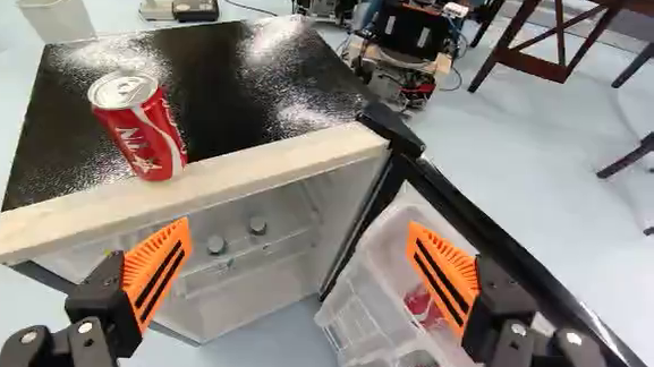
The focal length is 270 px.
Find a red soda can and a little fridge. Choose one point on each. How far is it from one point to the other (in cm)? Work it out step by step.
Red soda can: at (141, 128), depth ≈ 25.5 cm
Little fridge: at (201, 171), depth ≈ 31.7 cm
Difference across the image ≈ 5.4 cm
Depth difference = 31.7 - 25.5 = 6.2 cm
Total distance = √(difference across the image² + depth difference²) = √(5.4² + 6.2²) = 8.2 cm
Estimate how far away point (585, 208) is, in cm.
131.0
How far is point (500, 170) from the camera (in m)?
1.428
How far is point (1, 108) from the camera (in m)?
1.422
